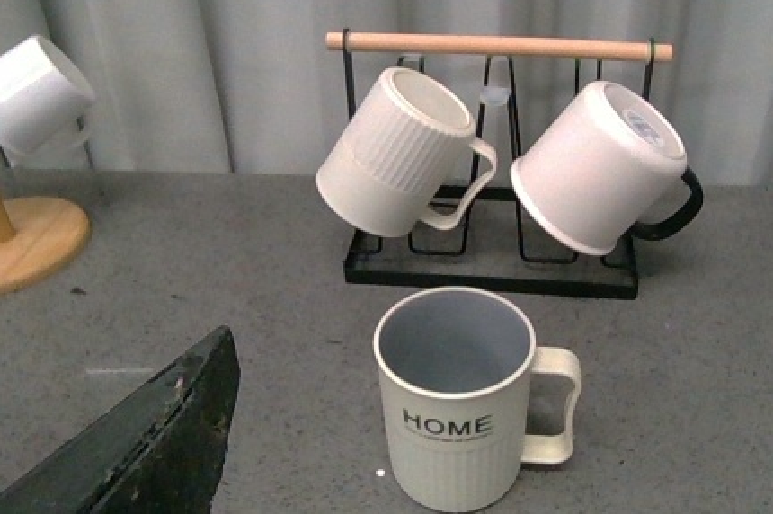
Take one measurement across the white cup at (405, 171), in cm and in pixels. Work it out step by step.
Physical size ≈ 11.5 cm
Endpoints: (367, 230), (455, 97)
Size in the image = √((455 - 367)² + (230 - 97)²) = 159 px
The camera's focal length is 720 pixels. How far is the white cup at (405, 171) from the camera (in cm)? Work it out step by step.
Distance = focal length · physical size / size in the image = 720 · 11.5 / 159 = 52.1 cm
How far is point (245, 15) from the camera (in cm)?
64.1
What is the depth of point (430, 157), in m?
0.483
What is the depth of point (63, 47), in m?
0.668
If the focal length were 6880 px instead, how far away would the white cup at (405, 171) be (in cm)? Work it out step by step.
Distance = focal length · physical size / size in the image = 6880 · 11.5 / 159 = 497.6 cm
